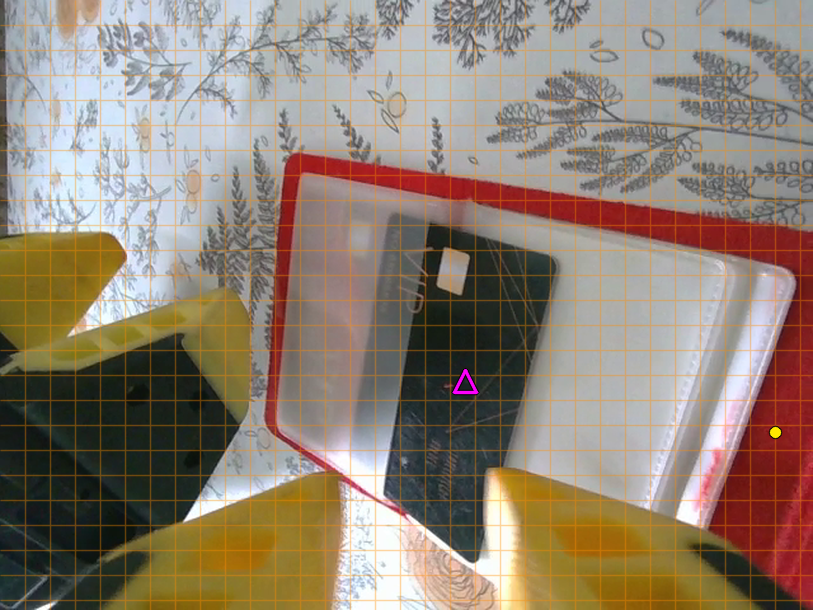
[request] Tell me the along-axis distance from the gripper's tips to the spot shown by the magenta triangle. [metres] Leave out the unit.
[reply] 0.041
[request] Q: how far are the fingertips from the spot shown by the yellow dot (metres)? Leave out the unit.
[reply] 0.070
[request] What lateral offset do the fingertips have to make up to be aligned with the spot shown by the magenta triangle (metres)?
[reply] 0.014 right
